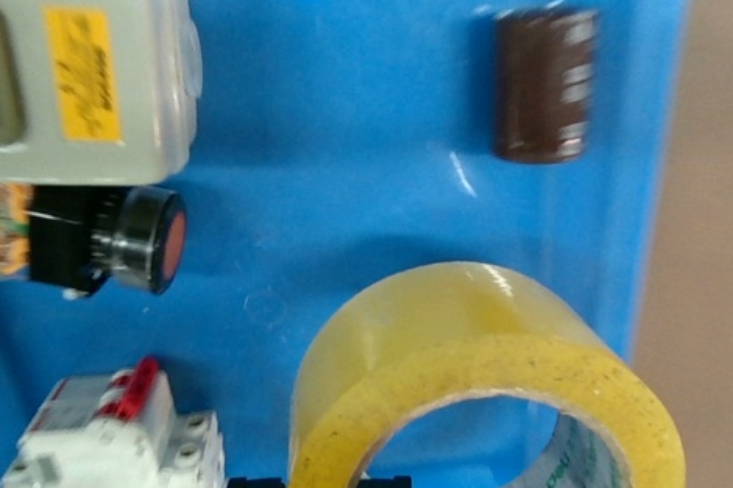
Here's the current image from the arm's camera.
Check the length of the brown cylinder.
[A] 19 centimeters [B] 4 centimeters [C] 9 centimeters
B
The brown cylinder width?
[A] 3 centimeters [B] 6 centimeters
A
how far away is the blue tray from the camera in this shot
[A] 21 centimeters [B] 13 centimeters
A
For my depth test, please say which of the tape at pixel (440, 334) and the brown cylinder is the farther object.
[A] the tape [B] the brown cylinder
B
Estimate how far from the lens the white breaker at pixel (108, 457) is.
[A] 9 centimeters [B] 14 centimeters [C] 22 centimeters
C
